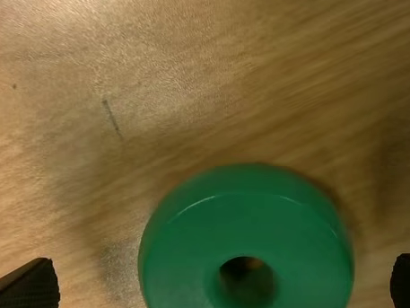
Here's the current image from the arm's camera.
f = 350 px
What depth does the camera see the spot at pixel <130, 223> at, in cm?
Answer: Roughly 10.8 cm from the viewpoint.
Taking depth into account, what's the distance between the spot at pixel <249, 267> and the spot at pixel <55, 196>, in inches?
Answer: Roughly 2.4 in.
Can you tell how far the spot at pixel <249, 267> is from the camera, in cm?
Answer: 10.2 cm, roughly.
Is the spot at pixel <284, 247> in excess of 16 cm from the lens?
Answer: no
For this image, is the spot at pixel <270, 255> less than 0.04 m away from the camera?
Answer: no
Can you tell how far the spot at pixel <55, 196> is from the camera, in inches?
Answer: 4.2 in, roughly.
